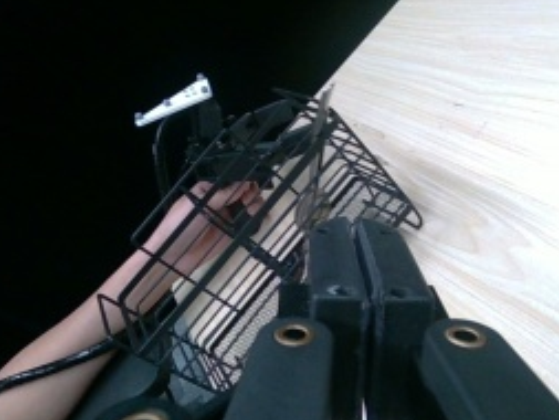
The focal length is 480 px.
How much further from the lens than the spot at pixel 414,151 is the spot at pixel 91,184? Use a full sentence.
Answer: The depth of the spot at pixel 91,184 exceeds that of the spot at pixel 414,151 by 0.743 meters.
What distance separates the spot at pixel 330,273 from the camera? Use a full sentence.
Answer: The z-distance from the camera to the spot at pixel 330,273 is 0.087 meters.
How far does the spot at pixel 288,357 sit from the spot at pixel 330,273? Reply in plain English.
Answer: Straight-line distance, the spot at pixel 330,273 to the spot at pixel 288,357: 0.024 meters.
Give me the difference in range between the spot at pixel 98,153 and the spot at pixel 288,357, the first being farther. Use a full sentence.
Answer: The camera's distance to the spot at pixel 98,153 is greater than its distance to the spot at pixel 288,357 by 1.087 meters.
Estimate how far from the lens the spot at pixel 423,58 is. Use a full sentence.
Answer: The spot at pixel 423,58 has a depth from the camera of 0.516 meters.
